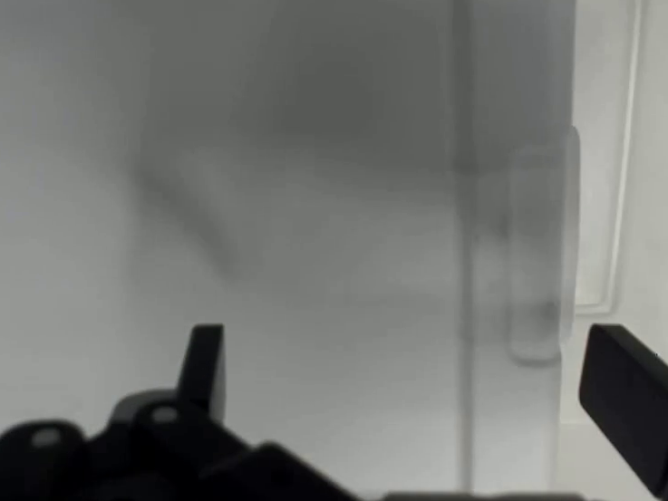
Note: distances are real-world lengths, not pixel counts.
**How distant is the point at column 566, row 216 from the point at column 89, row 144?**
0.134 metres

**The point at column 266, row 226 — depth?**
0.192 metres

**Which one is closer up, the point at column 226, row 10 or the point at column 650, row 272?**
The point at column 226, row 10

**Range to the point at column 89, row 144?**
0.185 metres

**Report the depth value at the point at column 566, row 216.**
0.188 metres

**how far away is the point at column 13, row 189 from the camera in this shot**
0.190 metres

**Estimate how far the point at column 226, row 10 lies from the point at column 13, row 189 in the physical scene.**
0.082 metres

